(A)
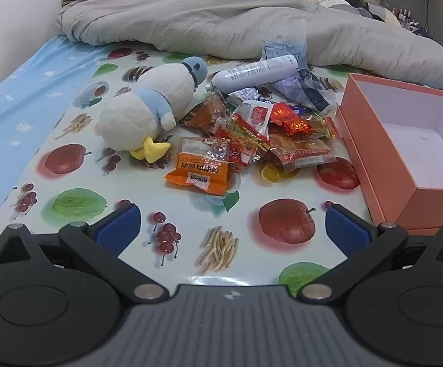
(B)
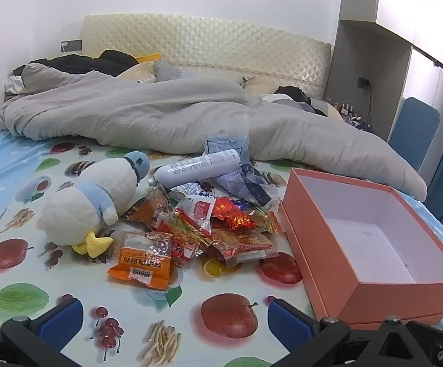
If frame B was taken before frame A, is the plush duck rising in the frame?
yes
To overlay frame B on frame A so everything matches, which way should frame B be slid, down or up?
up
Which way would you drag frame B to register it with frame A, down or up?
up
